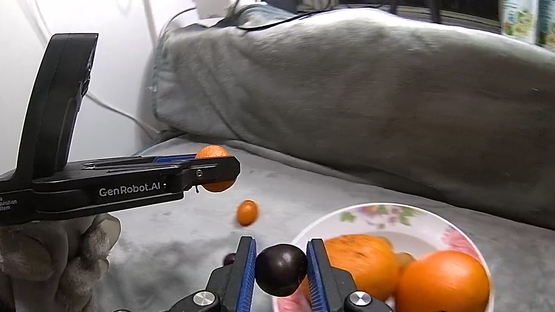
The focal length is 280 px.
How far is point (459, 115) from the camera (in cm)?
22.9
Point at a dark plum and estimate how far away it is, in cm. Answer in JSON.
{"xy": [281, 270], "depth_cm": 11.2}
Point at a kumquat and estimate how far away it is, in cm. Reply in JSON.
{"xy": [248, 212], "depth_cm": 30.2}
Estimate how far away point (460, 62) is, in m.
0.204
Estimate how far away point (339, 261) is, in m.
0.172
